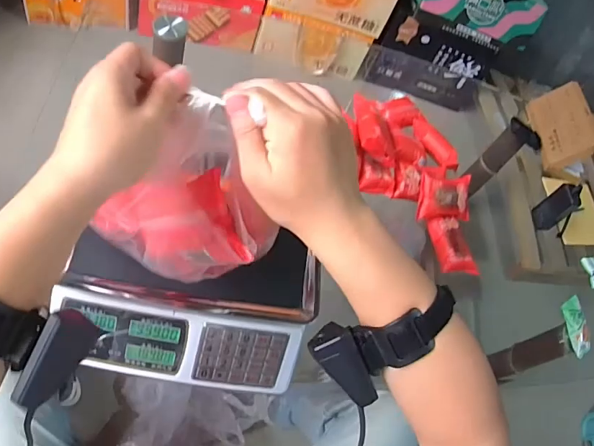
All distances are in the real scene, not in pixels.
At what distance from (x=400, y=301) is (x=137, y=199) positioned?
23.3cm

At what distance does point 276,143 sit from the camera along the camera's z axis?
284mm

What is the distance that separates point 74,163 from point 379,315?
227mm

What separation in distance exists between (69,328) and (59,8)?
1.46 meters

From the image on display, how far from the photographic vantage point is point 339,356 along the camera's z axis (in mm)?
322

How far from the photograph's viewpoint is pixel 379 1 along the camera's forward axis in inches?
51.74

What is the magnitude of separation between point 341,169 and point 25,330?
231 millimetres

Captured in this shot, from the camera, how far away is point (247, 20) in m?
1.41

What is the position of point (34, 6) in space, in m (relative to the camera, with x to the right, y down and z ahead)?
(-0.880, -0.772, 1.218)

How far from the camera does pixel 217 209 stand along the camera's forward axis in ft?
1.14

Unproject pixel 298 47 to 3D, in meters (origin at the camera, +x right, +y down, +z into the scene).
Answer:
(0.031, -0.607, 1.484)

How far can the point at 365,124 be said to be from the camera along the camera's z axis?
770mm

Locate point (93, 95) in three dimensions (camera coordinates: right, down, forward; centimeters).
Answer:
(-12.2, -7.8, 24.2)

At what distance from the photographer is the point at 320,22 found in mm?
1388

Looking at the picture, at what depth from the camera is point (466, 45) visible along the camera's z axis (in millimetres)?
1488

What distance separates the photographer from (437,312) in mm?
312
